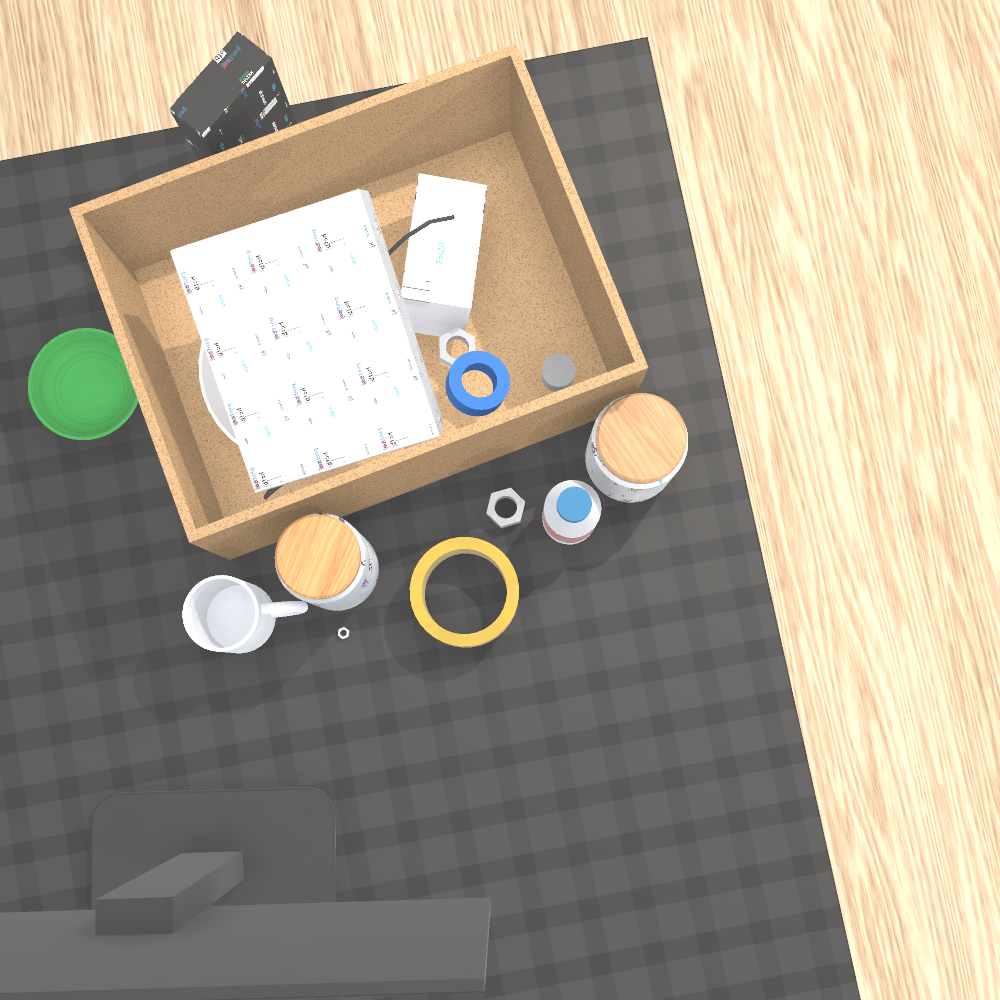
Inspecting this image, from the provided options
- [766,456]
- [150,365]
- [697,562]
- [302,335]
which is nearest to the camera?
[302,335]

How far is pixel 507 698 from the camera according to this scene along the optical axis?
1306 millimetres

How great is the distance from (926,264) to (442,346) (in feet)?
4.135

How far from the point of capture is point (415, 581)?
1.271 metres

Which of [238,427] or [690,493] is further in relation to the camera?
[690,493]

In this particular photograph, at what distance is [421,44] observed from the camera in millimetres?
2330

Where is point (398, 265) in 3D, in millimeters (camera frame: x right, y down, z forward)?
(-96, -223, 1354)

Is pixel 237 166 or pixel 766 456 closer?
pixel 237 166

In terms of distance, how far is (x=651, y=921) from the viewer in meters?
1.280

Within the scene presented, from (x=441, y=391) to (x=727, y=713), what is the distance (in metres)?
0.398

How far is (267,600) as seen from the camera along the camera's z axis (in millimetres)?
1291

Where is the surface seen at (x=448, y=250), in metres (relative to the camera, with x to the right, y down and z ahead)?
(-0.046, -0.221, 1.266)

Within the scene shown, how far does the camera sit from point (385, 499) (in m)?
1.323

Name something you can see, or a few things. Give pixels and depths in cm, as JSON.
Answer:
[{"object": "bowl", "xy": [81, 385], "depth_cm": 134.0}, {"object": "jar", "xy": [636, 447], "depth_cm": 121.3}]

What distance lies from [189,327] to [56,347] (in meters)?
0.123

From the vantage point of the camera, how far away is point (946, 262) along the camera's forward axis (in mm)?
2280

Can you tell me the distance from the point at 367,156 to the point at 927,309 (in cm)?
125.9

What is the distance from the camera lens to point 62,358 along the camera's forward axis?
52.59 inches
